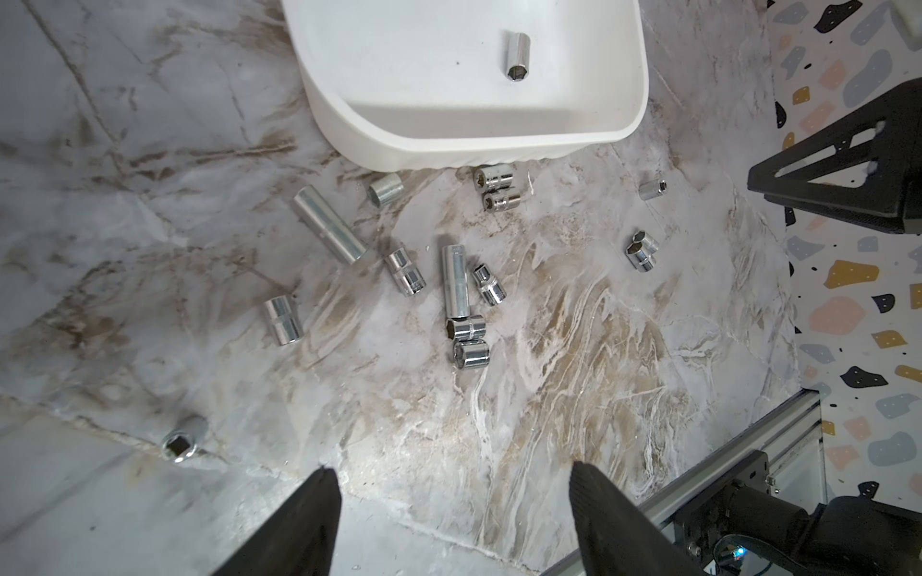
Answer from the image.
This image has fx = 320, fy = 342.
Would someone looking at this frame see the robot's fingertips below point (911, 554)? No.
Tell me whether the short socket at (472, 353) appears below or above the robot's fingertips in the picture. The short socket at (472, 353) appears above the robot's fingertips in the picture.
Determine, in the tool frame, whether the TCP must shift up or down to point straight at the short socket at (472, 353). Go down.
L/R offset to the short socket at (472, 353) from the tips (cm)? Approximately 1.1 centimeters right.
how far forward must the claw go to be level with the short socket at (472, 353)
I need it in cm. Close to 12.3 centimeters.
